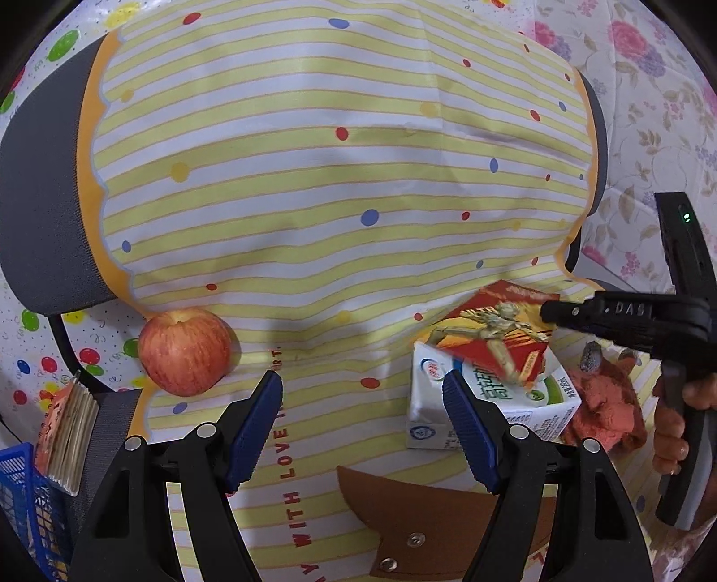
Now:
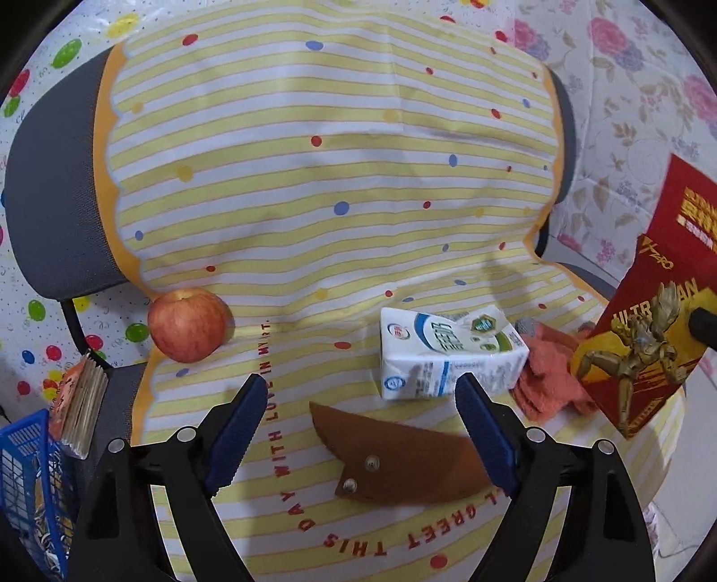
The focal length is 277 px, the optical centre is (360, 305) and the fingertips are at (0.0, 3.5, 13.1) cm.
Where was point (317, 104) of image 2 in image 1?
[343, 89]
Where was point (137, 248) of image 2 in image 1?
[125, 261]
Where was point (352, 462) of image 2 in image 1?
[389, 535]
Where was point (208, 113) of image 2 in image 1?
[208, 99]
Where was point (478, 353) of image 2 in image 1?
[524, 402]
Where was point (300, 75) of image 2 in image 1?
[322, 55]
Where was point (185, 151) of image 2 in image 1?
[180, 145]
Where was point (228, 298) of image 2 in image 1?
[233, 320]
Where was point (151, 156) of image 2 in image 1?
[140, 151]
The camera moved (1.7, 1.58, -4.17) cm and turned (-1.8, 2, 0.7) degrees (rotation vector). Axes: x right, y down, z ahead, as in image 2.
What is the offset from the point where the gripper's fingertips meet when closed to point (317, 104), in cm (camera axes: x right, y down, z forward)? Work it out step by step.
Same point in image 1: (343, 89)
Lens distortion: significant, but it mostly cancels in the depth
Corrected for the turn = (343, 89) rotated by (1.8, -2, -0.7) degrees = (330, 74)
Disparity in y = 74 - 104 = -30 px
Pixels from centre = 74 - 305 = -231 px
Depth = (focal length * move down - pixels from centre * move ahead) / disparity = (277 * 1.58 - (-231) * (-4.17)) / (-30) = (437.66 - 963.27) / (-30) = -525.61 / (-30) = 17.5 cm
Right of the camera ≈ -3.4 cm
Down from the camera ≈ -16.0 cm
From the fingertips = (right, down, depth) - fingertips = (-3.4, -16.0, 17.5) - (0.0, 3.5, 13.1) = (-3.4, -19.5, 4.4) cm
Is that point where the fingertips would close? no
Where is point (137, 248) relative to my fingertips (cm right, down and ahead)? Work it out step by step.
Same point in image 1: (125, 261)
Lens distortion: significant, but it mostly cancels in the depth
Corrected for the turn = (125, 261) rotated by (1.8, -2, -0.7) degrees = (106, 254)
Disparity in x = 106 - 137 = -31 px
Pixels from centre = 106 - 360 = -254 px
Depth = (focal length * move right - pixels from centre * move ahead) / disparity = (277 * 1.7 - (-254) * (-4.17)) / (-31) = (470.9 - 1059.18) / (-31) = -588.28 / (-31) = 19.0 cm
Right of the camera ≈ -20.7 cm
Down from the camera ≈ -5.3 cm
From the fingertips = (right, down, depth) - fingertips = (-20.7, -5.3, 19.0) - (0.0, 3.5, 13.1) = (-20.7, -8.8, 5.9) cm
Is that point where the fingertips would close? no
